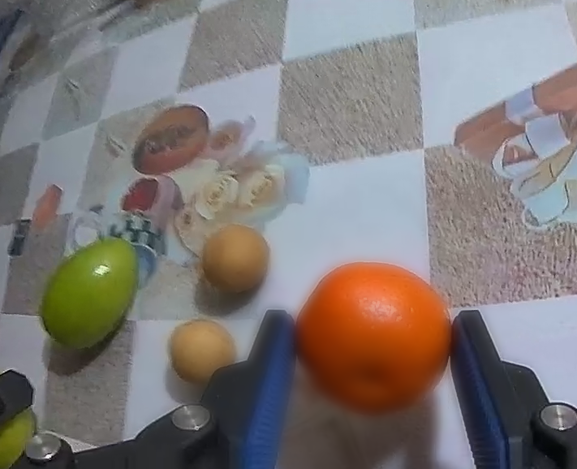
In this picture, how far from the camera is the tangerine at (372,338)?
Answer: 0.111 meters
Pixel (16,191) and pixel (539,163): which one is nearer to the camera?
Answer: pixel (539,163)
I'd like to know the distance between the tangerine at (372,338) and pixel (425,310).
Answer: 0.015 meters
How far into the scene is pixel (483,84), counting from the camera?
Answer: 0.176 meters
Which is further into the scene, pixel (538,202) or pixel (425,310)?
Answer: pixel (538,202)
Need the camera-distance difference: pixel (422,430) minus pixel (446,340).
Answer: 0.030 meters
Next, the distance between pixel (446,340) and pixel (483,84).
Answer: 0.110 meters
